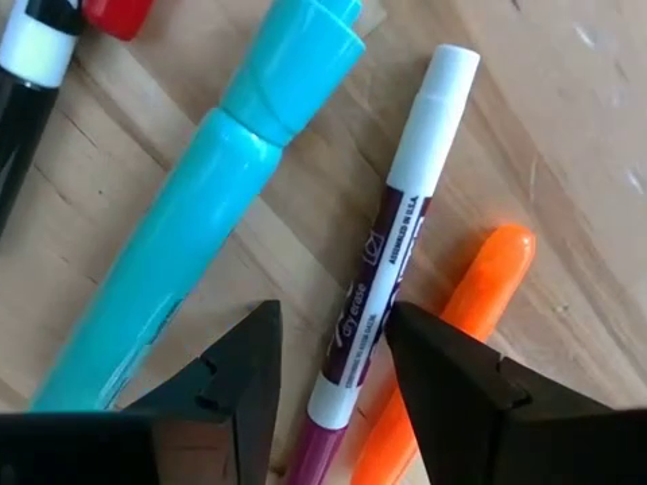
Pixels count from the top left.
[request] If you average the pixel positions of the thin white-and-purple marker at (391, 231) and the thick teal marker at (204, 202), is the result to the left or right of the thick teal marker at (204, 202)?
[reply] right
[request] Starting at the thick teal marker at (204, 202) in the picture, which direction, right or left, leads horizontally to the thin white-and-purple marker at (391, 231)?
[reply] right
